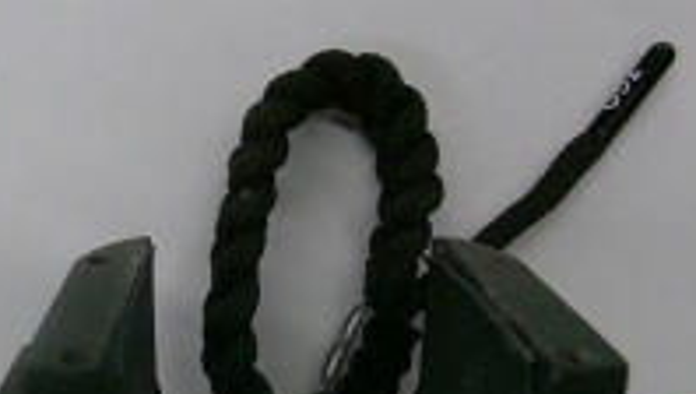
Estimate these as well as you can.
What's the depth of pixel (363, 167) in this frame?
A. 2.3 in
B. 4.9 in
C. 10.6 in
B
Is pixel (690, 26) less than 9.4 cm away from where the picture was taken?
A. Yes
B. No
B
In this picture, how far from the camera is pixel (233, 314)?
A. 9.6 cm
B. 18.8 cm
A
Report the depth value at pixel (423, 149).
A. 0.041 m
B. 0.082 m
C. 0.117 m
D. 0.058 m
C
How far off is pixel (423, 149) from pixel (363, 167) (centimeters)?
1.2 cm.
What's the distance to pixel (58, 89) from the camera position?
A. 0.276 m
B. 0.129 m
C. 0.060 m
B
